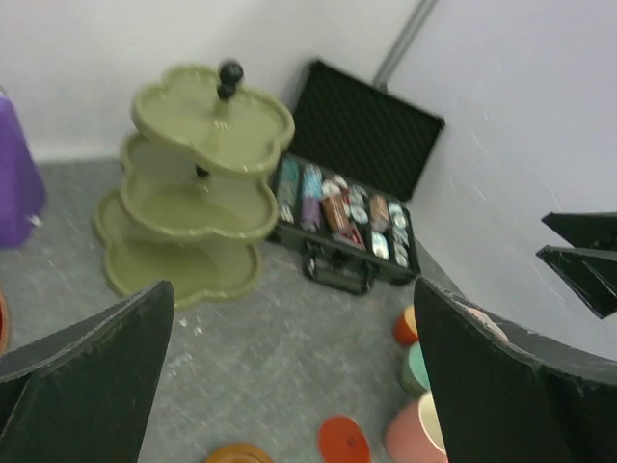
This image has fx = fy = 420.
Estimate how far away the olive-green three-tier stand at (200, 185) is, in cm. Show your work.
Physical span ≈ 22.1 cm
Edges: (120, 159), (276, 210)
Span in pixels = √((276 - 120)² + (210 - 159)²) = 164 px
Depth = focal length · physical span / span in pixels = 420 · 22.1 / 164 = 56.6 cm
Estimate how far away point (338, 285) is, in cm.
75.2
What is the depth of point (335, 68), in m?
0.86
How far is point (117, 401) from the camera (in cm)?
10.2
